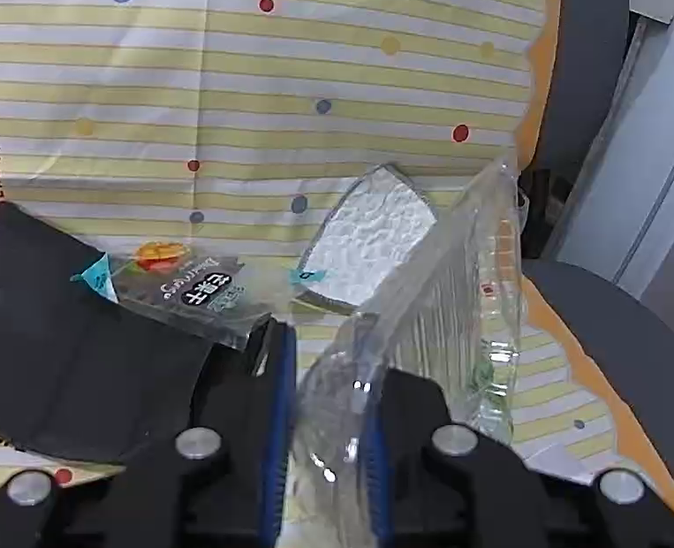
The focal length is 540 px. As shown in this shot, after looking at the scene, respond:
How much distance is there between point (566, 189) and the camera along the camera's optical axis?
29.97 inches

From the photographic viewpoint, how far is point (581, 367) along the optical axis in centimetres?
40.1

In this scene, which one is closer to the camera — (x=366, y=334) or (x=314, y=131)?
(x=366, y=334)

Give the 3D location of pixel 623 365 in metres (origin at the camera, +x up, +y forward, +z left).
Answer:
(-0.081, 0.405, -0.237)

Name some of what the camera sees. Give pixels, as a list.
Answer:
- clear clamshell container (412, 320)

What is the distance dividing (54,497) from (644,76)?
2.705 ft

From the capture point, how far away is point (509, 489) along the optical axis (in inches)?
2.73

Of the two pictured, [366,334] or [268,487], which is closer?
[268,487]

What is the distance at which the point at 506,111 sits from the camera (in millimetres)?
433

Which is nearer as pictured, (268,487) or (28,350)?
(268,487)

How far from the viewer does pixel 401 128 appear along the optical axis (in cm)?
40.7

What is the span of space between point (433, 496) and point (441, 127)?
0.382 m

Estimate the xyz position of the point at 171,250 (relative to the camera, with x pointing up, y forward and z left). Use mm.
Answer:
(15, 368, 115)

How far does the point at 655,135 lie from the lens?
2.163 ft

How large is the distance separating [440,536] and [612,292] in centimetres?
48.7

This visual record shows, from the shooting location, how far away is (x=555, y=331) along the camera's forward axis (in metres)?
0.433

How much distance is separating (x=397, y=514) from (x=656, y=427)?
1.245 feet

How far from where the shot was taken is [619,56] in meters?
0.447
